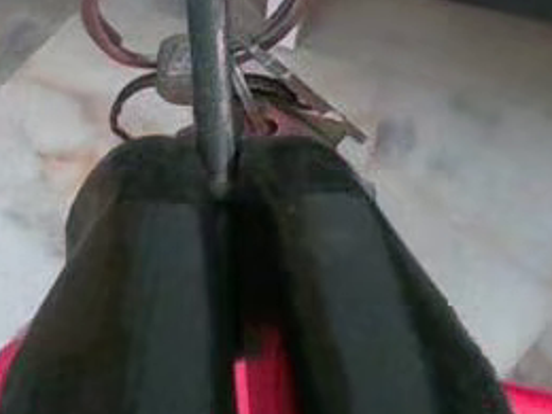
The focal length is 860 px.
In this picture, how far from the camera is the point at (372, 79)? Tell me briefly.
Maybe 977 millimeters.

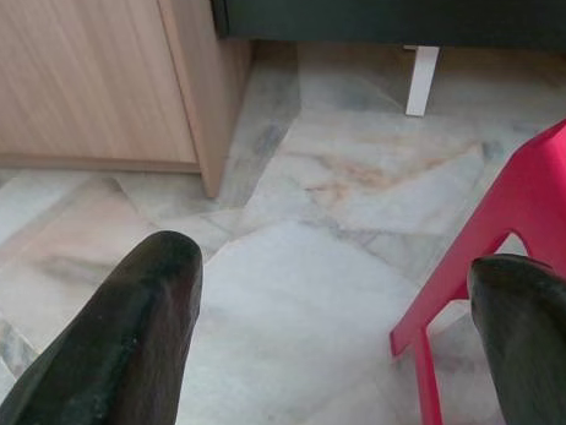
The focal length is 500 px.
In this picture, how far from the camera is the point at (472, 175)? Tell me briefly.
Maybe 931 millimeters.

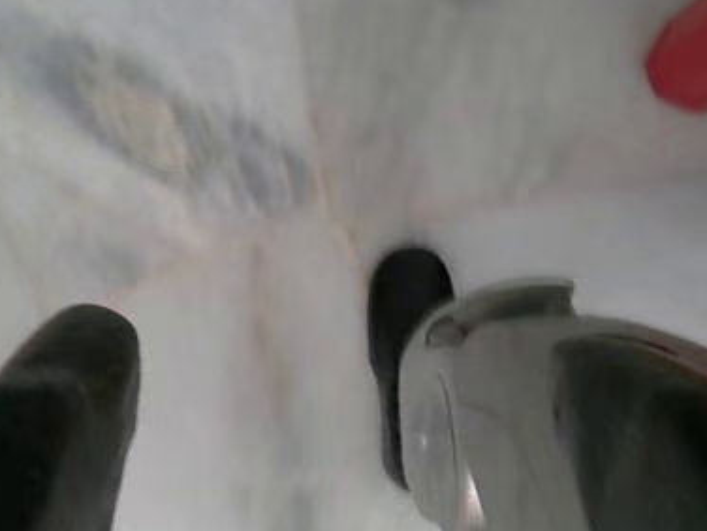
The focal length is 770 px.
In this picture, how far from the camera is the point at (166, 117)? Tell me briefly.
Maybe 637 millimeters.

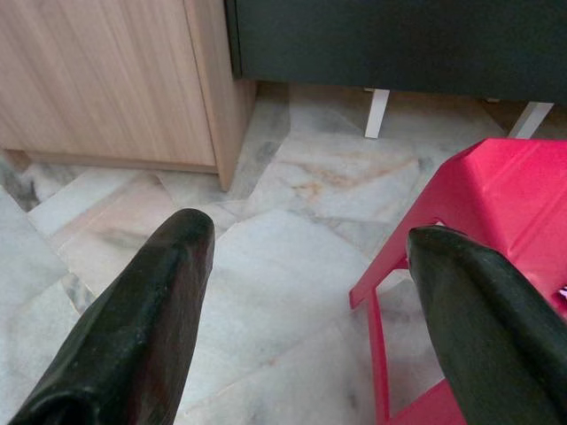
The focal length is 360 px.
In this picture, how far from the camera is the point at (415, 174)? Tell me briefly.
Maybe 967 millimeters.

